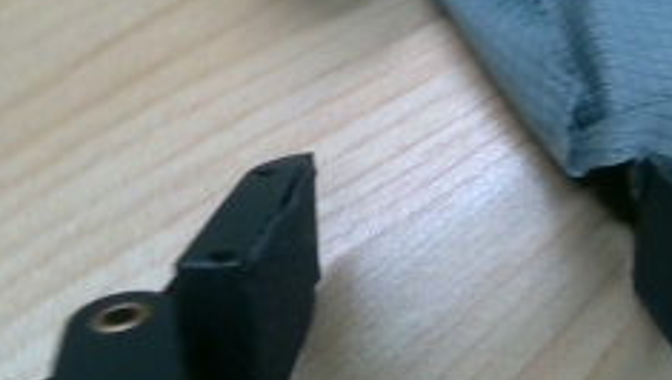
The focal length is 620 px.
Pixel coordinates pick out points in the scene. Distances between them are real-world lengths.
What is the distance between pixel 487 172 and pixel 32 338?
0.087 m

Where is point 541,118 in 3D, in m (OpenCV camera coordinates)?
(0.036, -0.013, 0.105)

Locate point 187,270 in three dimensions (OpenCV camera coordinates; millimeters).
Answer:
(-16, 9, 70)

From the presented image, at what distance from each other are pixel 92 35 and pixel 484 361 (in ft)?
0.381

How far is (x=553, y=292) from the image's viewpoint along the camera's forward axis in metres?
0.104

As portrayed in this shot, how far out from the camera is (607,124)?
0.315 feet

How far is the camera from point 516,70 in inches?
4.34

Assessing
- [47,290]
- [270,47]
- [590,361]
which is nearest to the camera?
[590,361]

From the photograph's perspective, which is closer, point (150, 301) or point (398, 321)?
point (150, 301)

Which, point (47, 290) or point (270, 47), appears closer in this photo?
point (47, 290)

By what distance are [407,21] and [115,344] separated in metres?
0.100

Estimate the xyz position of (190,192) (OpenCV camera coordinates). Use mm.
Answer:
(-28, 0, 127)

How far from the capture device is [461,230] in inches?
4.43

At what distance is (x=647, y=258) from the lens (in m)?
0.083

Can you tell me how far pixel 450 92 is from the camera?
0.128m

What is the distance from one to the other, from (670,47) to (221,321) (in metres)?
0.083

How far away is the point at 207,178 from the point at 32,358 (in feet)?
0.140

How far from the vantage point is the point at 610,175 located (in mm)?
101

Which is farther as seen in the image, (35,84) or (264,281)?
(35,84)

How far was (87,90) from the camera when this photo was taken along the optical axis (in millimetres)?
145

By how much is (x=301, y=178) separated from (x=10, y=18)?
10.9 centimetres

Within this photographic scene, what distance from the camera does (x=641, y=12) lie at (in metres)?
0.103

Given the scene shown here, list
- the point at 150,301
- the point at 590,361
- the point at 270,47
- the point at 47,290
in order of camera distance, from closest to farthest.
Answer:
the point at 150,301 → the point at 590,361 → the point at 47,290 → the point at 270,47
